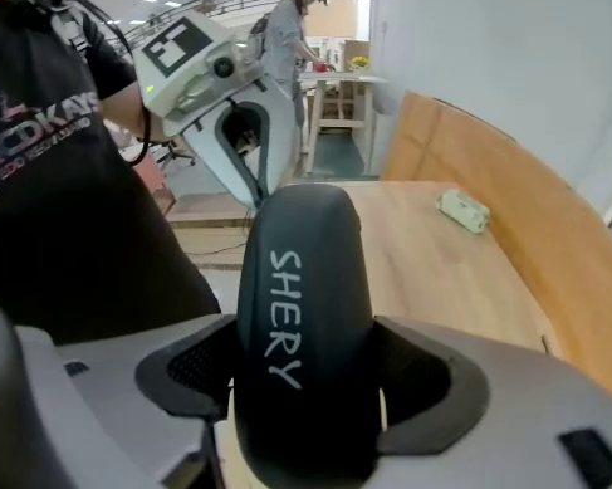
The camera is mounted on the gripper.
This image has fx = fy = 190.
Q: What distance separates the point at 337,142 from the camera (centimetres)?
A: Somewhere near 183.8 centimetres.
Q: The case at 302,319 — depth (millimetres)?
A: 89 millimetres from the camera.
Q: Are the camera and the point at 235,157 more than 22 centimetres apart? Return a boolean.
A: False
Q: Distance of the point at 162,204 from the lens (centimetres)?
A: Estimated at 149.4 centimetres.
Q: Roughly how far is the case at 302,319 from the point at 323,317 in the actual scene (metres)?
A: Looks like 0.011 metres.
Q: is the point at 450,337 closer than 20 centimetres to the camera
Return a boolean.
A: True
